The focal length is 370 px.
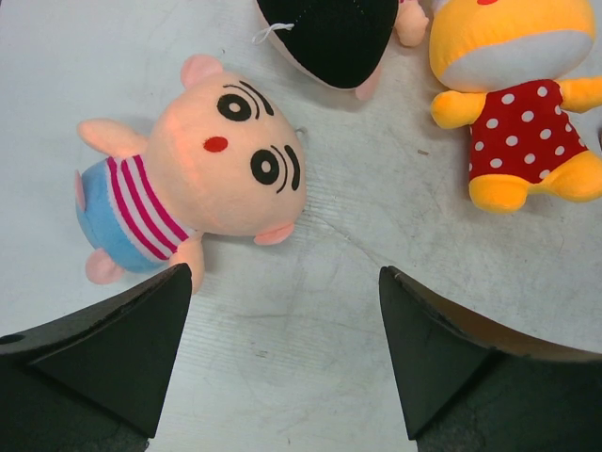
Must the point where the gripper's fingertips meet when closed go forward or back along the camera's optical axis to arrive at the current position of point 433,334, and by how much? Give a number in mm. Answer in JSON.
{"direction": "back", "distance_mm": 60}

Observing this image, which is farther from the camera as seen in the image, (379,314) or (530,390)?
(379,314)

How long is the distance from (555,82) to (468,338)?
29.1 centimetres

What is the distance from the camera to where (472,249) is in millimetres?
337

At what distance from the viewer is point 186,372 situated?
31.9 centimetres

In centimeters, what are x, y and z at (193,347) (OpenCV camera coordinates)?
(-9.2, 10.2, 32.0)

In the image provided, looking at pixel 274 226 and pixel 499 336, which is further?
pixel 274 226

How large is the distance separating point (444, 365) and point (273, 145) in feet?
0.613

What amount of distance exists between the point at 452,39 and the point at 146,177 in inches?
9.79

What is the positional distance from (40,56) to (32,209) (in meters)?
0.133

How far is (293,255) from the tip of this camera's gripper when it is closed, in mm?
178

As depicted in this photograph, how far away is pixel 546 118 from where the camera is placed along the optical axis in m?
0.274

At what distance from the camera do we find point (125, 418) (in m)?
0.094

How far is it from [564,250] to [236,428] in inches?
13.43

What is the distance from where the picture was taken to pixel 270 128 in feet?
0.801

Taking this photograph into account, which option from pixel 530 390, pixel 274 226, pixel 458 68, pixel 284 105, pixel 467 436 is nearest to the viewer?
pixel 530 390

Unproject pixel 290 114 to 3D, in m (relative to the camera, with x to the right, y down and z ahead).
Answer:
(-0.008, -0.103, 0.329)

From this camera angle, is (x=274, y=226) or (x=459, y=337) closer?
(x=459, y=337)

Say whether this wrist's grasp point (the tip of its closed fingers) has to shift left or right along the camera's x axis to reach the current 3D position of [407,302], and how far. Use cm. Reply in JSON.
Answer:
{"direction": "right", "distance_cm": 3.8}

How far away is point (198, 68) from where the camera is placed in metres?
0.257

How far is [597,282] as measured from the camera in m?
0.344

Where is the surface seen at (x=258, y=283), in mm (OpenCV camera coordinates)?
(-36, 47, 325)

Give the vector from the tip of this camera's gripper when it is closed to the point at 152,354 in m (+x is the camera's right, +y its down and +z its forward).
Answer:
(-0.039, 0.020, -0.038)

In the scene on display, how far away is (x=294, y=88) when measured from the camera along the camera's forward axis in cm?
33.0

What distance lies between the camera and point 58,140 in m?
0.317

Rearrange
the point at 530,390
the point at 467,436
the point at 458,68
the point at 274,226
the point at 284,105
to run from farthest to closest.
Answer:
1. the point at 284,105
2. the point at 458,68
3. the point at 274,226
4. the point at 467,436
5. the point at 530,390

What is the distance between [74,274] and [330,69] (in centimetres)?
27.1
